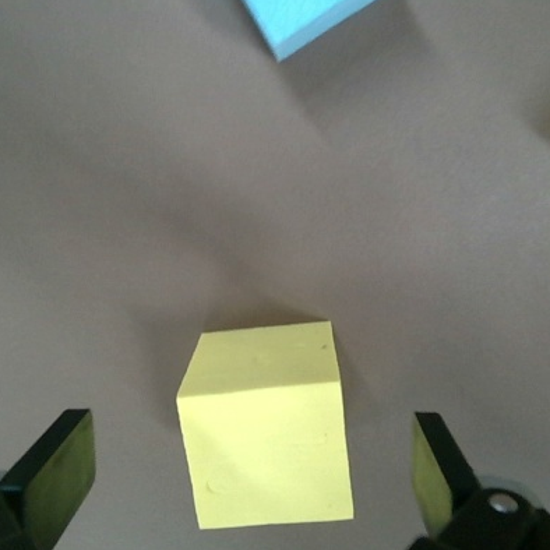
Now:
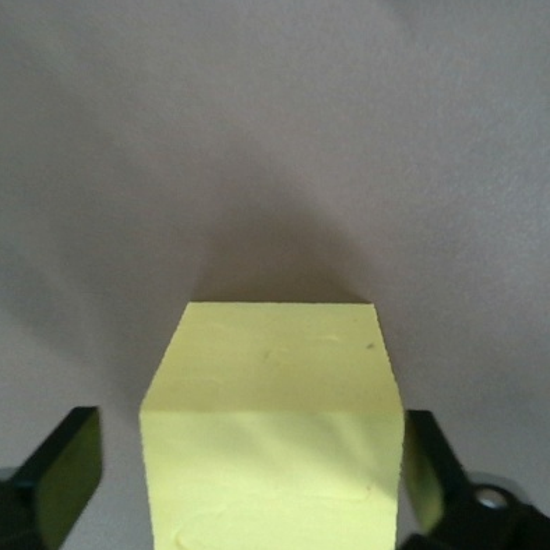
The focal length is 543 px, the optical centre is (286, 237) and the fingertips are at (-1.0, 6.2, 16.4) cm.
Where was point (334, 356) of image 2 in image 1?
[299, 356]
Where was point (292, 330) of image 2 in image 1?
[272, 344]
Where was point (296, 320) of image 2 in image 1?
[276, 337]
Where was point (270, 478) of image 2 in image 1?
[263, 435]
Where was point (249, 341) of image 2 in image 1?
[243, 352]
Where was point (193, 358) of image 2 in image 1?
[207, 365]
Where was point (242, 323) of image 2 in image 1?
[238, 343]
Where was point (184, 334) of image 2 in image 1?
[201, 352]
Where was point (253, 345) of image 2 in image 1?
[246, 354]
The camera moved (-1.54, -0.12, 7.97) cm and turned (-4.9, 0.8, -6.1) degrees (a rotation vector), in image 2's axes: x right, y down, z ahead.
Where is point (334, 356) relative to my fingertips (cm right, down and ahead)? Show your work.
In image 1: (299, 356)
Lens distortion: small
Corrected for the turn = (299, 356) rotated by (4.9, -0.8, 6.1) degrees = (281, 308)
Parallax in x = 281 - 334 = -53 px
Pixels from centre = 281 - 286 = -5 px
Depth = (focal length * move right - pixels from centre * move ahead) / parallax = (543 * (-1.54) - (-5) * 7.97) / (-53) = (-836.22 - (-39.85)) / (-53) = -796.37 / (-53) = 15.0 cm
Right of the camera = (x - centre x) * depth / focal length = (334 - 286) * 15.0 / 543 = 1.3 cm
Down from the camera = (y - centre y) * depth / focal length = (356 - 237) * 15.0 / 543 = 3.3 cm
From the fingertips = (right, down, depth) - fingertips = (1.3, 3.3, 15.0) - (-1.0, 6.2, 16.4) = (2.3, -2.9, -1.4) cm
Would the fingertips close on that exact spot? no
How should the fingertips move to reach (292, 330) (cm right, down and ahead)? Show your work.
In image 1: (272, 344)
Lens distortion: small
Corrected for the turn = (272, 344) rotated by (4.9, -0.8, 6.1) degrees = (256, 294)
Parallax in x = 256 - 292 = -36 px
Pixels from centre = 256 - 286 = -30 px
Depth = (focal length * move right - pixels from centre * move ahead) / parallax = (543 * (-1.54) - (-30) * 7.97) / (-36) = (-836.22 - (-239.1)) / (-36) = -597.12 / (-36) = 16.6 cm
Right of the camera = (x - centre x) * depth / focal length = (292 - 286) * 16.6 / 543 = 0.2 cm
Down from the camera = (y - centre y) * depth / focal length = (330 - 237) * 16.6 / 543 = 2.8 cm
From the fingertips = (right, down, depth) - fingertips = (0.2, 2.8, 16.6) - (-1.0, 6.2, 16.4) = (1.2, -3.4, 0.2) cm
Would the fingertips close on that exact spot? no
